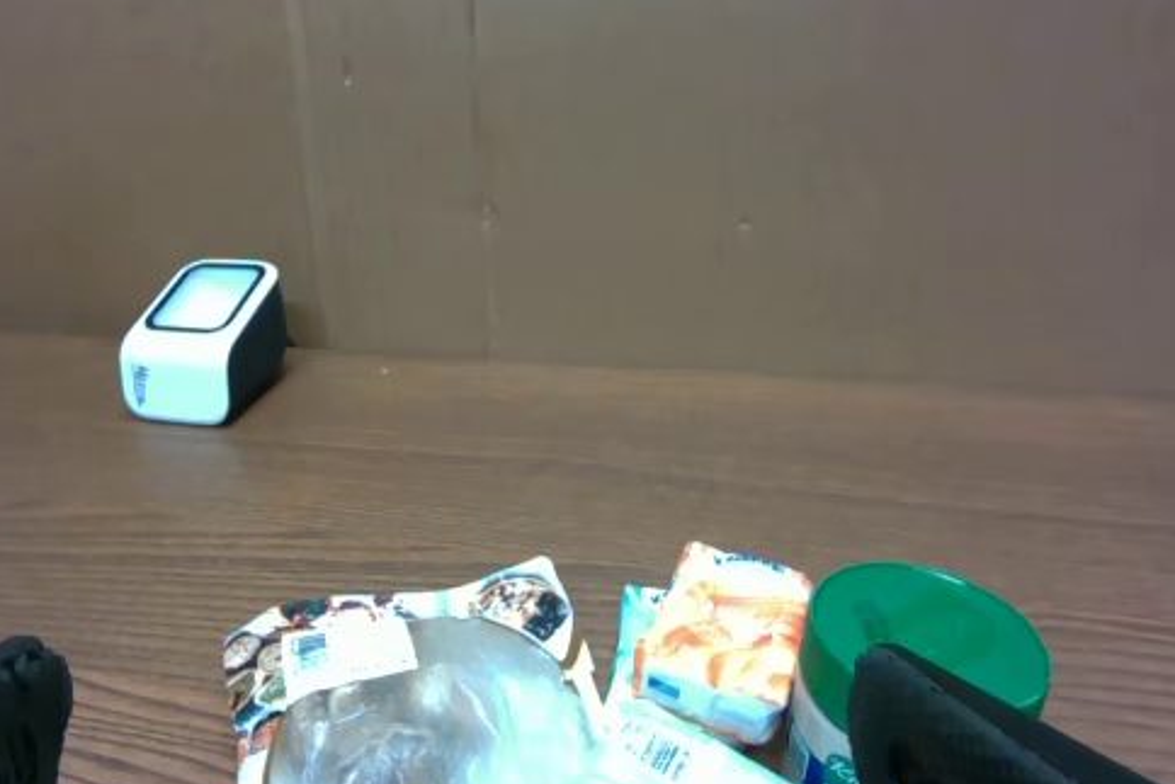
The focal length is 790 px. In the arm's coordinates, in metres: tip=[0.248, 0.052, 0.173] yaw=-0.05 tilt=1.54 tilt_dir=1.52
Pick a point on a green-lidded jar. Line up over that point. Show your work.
Green-lidded jar: pixel (955, 610)
Where the gripper would land: below the image
Offset right in the image: about 0.145 m
Offset up in the image: about 0.120 m
Image right, in the arm's axes = (cos(yaw), sin(yaw)) = (cos(-0.05), sin(-0.05)) = (0.999, -0.050)
Image up, in the arm's axes = (-sin(yaw), cos(yaw)) = (0.050, 0.999)
Move = offset right * image right + offset up * image up = 0.145 * (0.999, -0.050) + 0.120 * (0.050, 0.999) = (0.151, 0.113) m
New position = tip + move = (0.248, 0.052) + (0.151, 0.113) = (0.399, 0.165) m
Distance to move = sqrt(0.151^2 + 0.113^2) = 0.189 m
Already lined up (within 0.02 m)? 0.189 >= 0.02, so no
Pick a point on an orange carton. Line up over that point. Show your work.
Orange carton: pixel (724, 639)
Where the gripper would land: below the image
Offset right in the image: about 0.084 m
Offset up in the image: about 0.147 m
Image right, in the arm's axes = (cos(yaw), sin(yaw)) = (cos(-0.05), sin(-0.05)) = (0.999, -0.050)
Image up, in the arm's axes = (-sin(yaw), cos(yaw)) = (0.050, 0.999)
Move = offset right * image right + offset up * image up = 0.084 * (0.999, -0.050) + 0.147 * (0.050, 0.999) = (0.091, 0.143) m
New position = tip + move = (0.248, 0.052) + (0.091, 0.143) = (0.339, 0.195) m
Distance to move = sqrt(0.091^2 + 0.143^2) = 0.169 m
Already lined up (within 0.02 m)? 0.169 >= 0.02, so no
